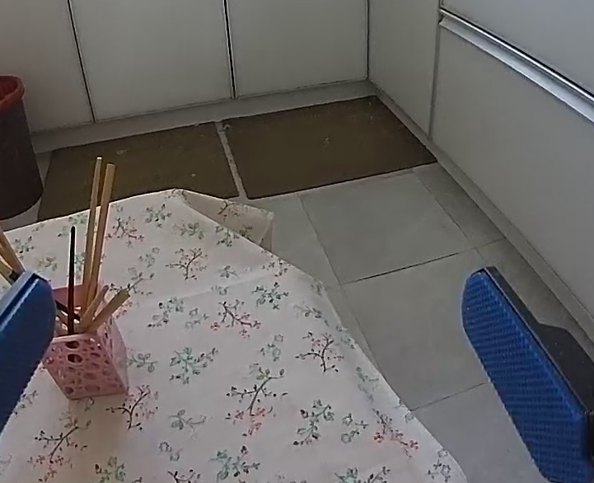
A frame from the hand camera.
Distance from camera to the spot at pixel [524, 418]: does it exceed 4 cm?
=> yes
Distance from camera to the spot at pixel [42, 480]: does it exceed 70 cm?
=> no
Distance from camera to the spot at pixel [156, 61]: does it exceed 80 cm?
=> yes
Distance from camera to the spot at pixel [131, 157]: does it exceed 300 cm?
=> no
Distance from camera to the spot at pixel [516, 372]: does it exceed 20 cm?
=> no
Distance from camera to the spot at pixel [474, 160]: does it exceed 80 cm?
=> yes
